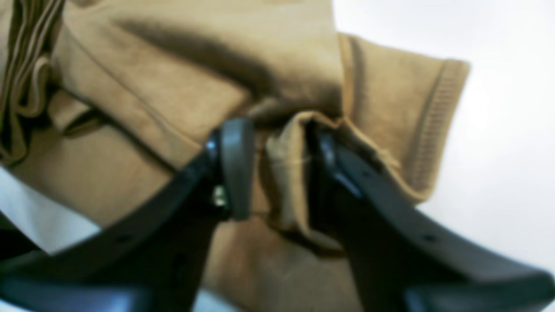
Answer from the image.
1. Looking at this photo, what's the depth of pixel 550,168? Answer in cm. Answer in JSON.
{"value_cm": 10.1}
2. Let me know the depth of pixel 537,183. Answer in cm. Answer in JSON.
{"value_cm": 10.1}
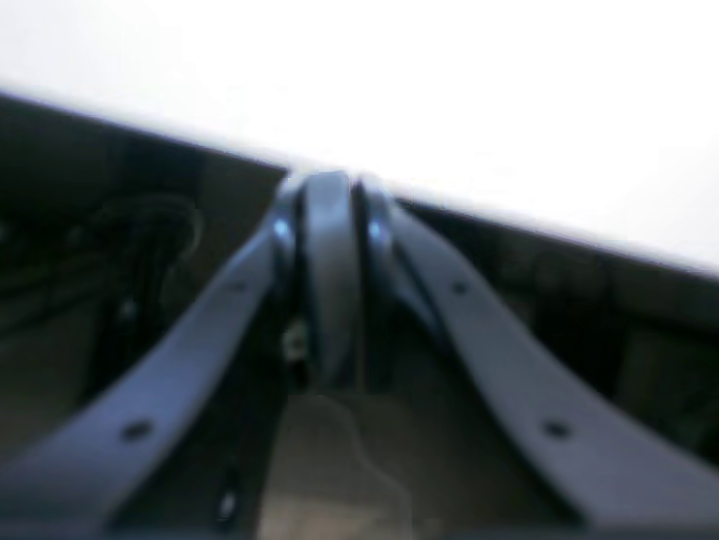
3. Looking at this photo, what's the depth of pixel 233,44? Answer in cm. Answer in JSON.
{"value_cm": 14.7}
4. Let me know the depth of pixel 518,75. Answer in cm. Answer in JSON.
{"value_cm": 16.5}
